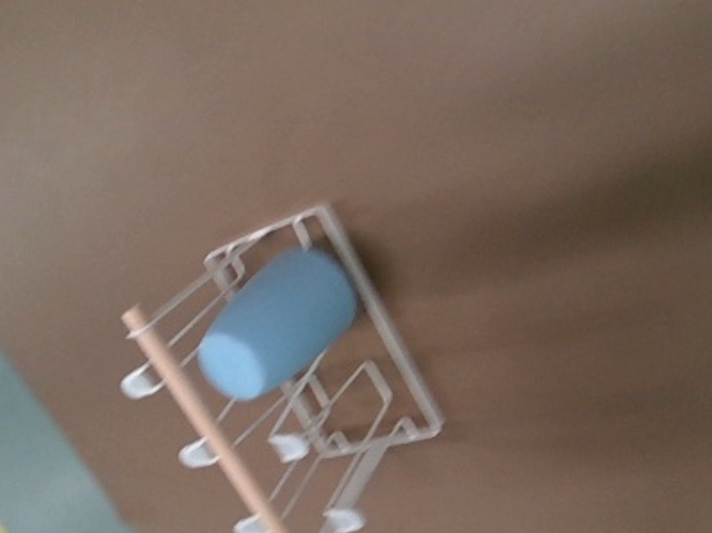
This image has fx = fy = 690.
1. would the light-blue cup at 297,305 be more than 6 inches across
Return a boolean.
false
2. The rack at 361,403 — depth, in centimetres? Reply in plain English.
Measured from the camera, the rack at 361,403 is 64.7 centimetres away.
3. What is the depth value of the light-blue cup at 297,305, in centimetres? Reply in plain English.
The light-blue cup at 297,305 sits 50.0 centimetres from the camera.
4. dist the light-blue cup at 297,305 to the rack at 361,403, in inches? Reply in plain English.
A string stretched from the light-blue cup at 297,305 to the rack at 361,403 would measure 7.0 inches.
